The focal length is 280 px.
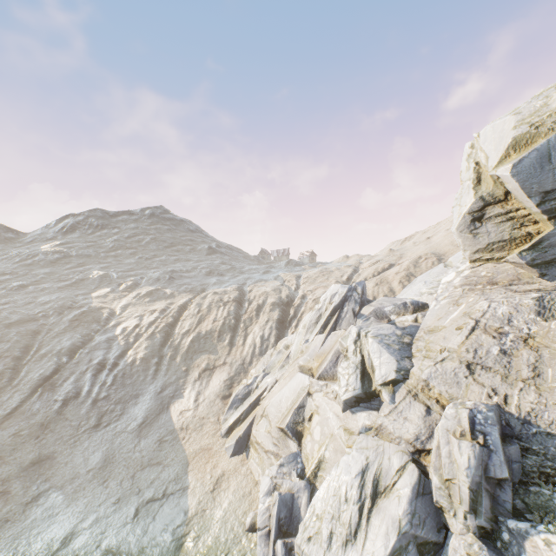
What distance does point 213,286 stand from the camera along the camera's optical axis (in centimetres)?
5634

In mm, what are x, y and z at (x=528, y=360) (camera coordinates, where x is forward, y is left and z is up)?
(11328, -10213, -3345)

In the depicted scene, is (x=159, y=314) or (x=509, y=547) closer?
(x=509, y=547)

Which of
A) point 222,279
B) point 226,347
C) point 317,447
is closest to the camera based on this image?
point 317,447

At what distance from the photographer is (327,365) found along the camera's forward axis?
799 inches

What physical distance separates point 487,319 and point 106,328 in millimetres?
43049

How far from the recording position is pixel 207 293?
158 feet

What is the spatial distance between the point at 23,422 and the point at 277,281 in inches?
1506

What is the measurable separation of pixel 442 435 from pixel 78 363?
120 ft

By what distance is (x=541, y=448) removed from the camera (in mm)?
9578

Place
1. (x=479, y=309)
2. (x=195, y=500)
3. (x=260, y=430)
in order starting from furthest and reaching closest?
(x=260, y=430) > (x=195, y=500) > (x=479, y=309)

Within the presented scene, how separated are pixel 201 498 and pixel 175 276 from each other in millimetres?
49678

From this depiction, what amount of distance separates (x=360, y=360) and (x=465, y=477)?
25.7 feet

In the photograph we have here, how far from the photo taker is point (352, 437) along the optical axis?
588 inches

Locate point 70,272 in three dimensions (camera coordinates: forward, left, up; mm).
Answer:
(63906, 47630, 1298)

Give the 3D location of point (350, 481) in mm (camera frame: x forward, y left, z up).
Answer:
(12305, -3211, -9017)

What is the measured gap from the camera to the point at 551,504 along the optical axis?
8.70m

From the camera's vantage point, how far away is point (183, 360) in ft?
108

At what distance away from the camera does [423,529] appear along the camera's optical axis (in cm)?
991

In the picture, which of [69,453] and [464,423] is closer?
[464,423]

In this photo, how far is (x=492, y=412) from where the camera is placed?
33.4 ft

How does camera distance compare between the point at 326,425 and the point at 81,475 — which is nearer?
the point at 326,425

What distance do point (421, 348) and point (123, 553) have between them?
64.6 feet
